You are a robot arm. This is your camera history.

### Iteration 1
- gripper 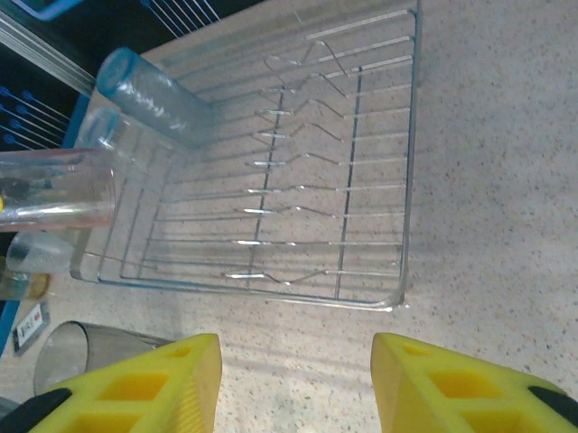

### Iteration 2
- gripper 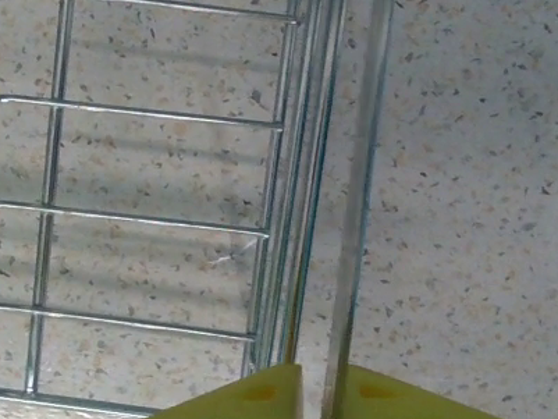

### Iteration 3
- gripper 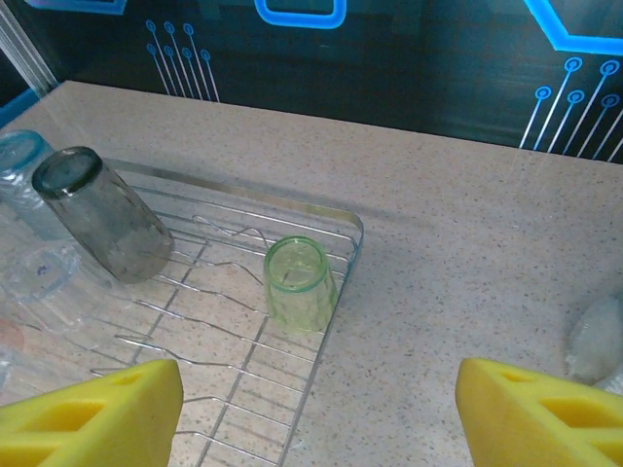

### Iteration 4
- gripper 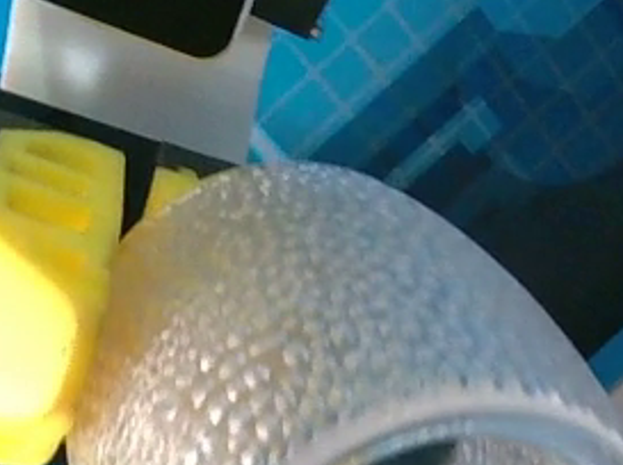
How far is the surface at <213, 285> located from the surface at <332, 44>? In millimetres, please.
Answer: 601
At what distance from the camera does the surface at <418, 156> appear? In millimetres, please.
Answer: 714
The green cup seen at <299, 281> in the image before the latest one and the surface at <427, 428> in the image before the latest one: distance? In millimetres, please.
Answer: 173
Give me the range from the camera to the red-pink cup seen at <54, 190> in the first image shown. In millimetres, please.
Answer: 329
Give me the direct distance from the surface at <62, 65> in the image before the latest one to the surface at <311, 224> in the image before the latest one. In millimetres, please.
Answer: 668
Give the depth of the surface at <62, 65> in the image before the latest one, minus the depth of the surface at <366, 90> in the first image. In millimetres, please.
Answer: 324
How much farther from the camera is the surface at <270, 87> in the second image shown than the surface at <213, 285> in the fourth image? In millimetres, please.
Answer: 71
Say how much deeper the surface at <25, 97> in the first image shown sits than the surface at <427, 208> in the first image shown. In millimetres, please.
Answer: 413
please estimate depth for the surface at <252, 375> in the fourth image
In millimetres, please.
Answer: 89
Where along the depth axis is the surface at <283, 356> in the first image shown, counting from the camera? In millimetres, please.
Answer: 378
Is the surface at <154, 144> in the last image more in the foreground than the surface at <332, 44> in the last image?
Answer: Yes.
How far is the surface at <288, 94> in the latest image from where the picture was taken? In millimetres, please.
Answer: 690
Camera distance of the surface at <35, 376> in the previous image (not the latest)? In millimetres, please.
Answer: 397
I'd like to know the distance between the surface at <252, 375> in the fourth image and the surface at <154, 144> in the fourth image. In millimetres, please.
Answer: 96
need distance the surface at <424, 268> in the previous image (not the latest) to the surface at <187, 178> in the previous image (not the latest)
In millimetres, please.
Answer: 358
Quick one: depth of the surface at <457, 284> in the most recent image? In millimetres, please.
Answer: 101
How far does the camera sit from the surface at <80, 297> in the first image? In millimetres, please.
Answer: 583
